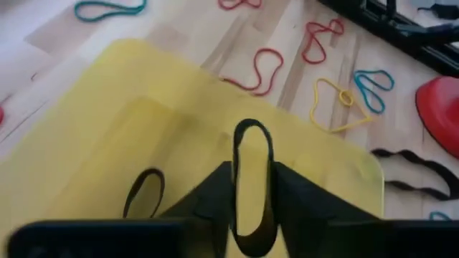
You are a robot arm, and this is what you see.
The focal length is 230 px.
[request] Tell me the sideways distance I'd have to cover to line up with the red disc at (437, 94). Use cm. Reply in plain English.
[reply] Roughly 30.7 cm to the right for the red disc at (437, 94).
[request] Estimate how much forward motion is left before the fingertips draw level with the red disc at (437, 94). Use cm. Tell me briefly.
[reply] Around 25.7 cm forward.
